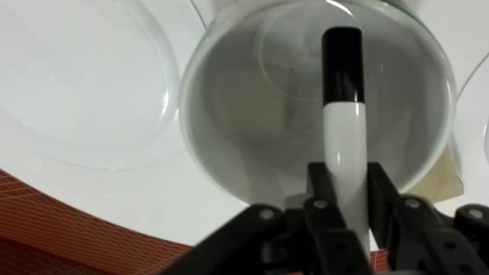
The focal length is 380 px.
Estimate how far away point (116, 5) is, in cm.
21.6
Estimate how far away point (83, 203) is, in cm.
32.3
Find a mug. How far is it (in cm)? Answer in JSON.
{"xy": [254, 118], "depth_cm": 20.8}
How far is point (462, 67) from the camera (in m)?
0.237
